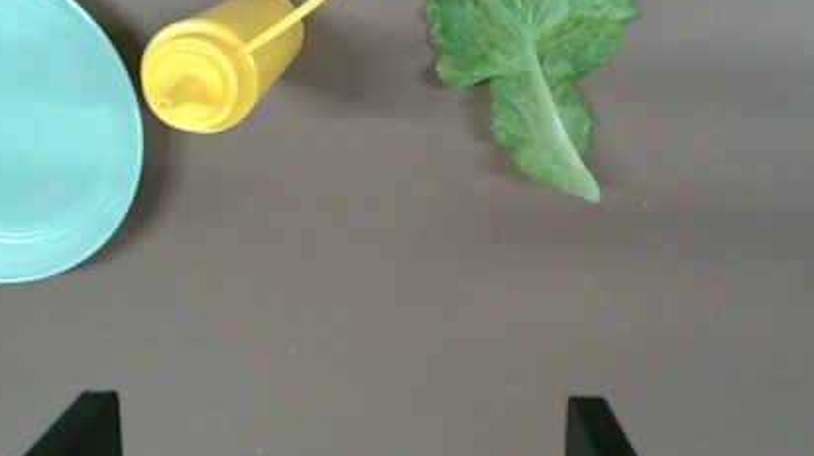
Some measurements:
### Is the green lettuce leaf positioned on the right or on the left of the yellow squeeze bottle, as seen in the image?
Right.

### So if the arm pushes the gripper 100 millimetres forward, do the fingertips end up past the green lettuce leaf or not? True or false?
False.

